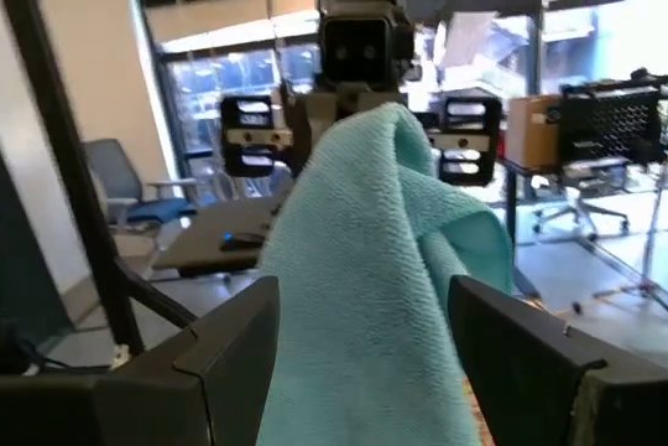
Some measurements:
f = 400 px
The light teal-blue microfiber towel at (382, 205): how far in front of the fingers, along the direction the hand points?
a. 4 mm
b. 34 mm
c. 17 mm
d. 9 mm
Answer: b
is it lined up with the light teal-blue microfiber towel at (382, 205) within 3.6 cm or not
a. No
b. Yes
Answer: b
